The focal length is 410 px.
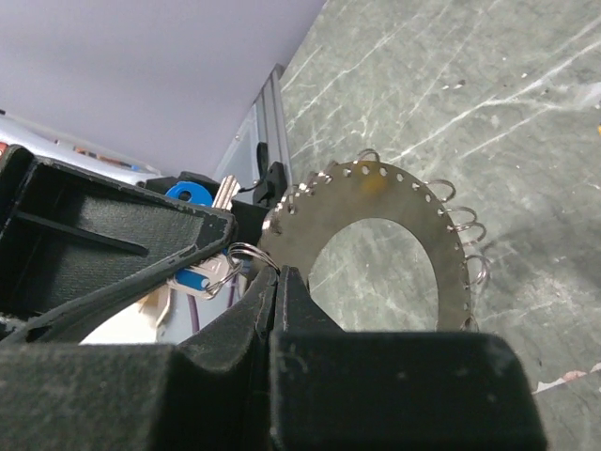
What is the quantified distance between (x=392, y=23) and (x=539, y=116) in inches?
7.96

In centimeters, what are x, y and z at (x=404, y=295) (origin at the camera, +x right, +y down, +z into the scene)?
(7.1, 4.8, 27.9)

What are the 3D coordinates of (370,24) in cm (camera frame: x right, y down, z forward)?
(7.1, -20.3, 41.1)

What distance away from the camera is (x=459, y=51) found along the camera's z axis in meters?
0.291

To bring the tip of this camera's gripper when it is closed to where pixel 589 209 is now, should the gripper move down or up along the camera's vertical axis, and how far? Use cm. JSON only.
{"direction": "up", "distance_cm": 2.5}

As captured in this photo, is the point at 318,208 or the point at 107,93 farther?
the point at 107,93

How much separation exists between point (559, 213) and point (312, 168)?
0.275 metres

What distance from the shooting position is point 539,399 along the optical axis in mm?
188

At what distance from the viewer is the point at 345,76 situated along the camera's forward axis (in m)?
0.432

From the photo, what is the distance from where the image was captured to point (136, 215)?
0.539 ft

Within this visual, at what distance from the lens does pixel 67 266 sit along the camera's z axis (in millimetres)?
158

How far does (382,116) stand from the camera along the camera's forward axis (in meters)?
0.353

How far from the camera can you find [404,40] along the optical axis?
35.3 cm

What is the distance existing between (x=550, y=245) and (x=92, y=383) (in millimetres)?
220

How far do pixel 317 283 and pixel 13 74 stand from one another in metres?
0.564

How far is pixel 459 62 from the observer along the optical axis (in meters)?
0.288

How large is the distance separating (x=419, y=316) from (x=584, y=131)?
13.8 cm

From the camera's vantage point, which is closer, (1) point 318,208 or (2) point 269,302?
(2) point 269,302

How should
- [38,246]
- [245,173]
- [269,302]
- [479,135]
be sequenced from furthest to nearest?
[245,173]
[479,135]
[38,246]
[269,302]

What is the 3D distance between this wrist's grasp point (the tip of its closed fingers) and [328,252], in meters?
0.228

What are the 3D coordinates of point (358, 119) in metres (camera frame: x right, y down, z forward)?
(0.055, -0.100, 0.387)

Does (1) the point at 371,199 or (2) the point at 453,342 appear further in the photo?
(1) the point at 371,199

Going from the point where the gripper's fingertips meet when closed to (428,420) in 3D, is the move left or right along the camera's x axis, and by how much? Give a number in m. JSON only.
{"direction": "right", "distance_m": 0.016}

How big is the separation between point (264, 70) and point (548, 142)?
495 mm

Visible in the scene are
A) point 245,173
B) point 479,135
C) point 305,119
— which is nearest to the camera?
point 479,135

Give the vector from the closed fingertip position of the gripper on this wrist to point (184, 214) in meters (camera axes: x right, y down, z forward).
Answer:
(-0.040, -0.022, 0.015)

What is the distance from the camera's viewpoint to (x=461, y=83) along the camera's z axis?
0.280 m
